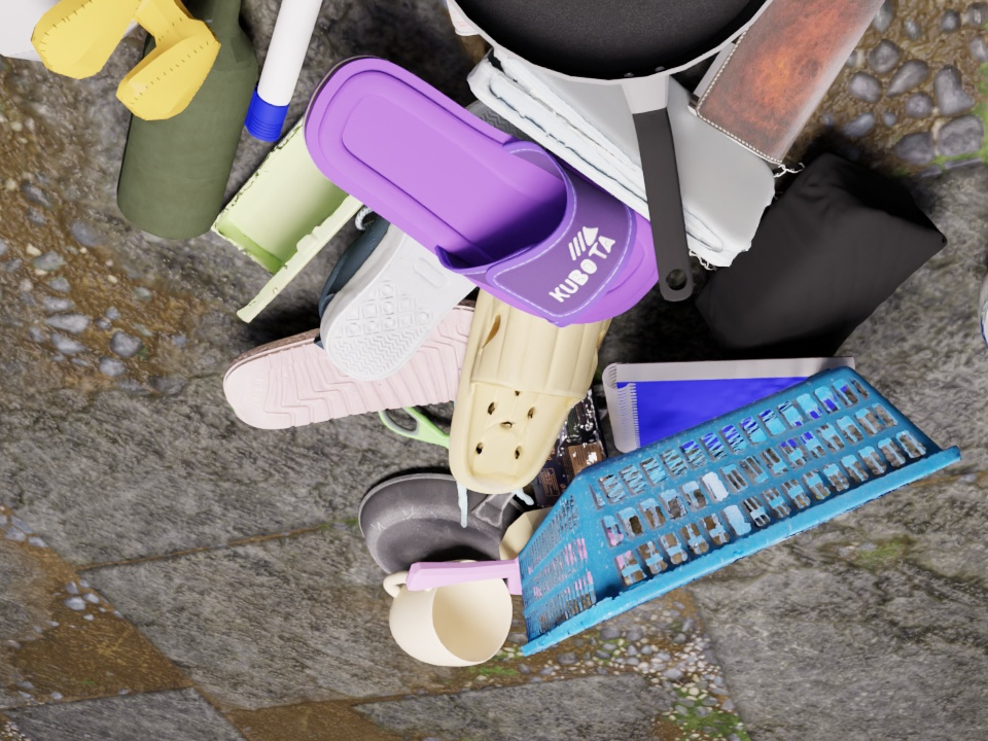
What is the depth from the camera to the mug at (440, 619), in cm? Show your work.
Edges: (389, 619), (512, 619)
Actual size across the view ~ 11.9 cm
Size in the image = 512 - 389 = 123 px
Focal length ~ 940 px
Depth = focal length * actual size / size in the image = 940 * 11.9 / 123 = 90.9 cm
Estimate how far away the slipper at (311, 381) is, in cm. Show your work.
Edges: (223, 391), (466, 344)
Actual size across the view ~ 20.5 cm
Size in the image = sqrt((466 - 223)**2 + (391 - 344)**2) = 248 px
Depth = focal length * actual size / size in the image = 940 * 20.5 / 248 = 77.7 cm
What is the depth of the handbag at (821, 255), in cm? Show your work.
Edges: (727, 349), (899, 184)
Actual size across the view ~ 17.4 cm
Size in the image = sqrt((899 - 727)**2 + (349 - 184)**2) = 238 px
Depth = focal length * actual size / size in the image = 940 * 17.4 / 238 = 68.7 cm
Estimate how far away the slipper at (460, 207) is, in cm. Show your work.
Edges: (312, 98), (643, 297)
Actual size across the view ~ 24.6 cm
Size in the image = sqrt((643 - 312)**2 + (297 - 98)**2) = 386 px
Depth = focal length * actual size / size in the image = 940 * 24.6 / 386 = 59.9 cm
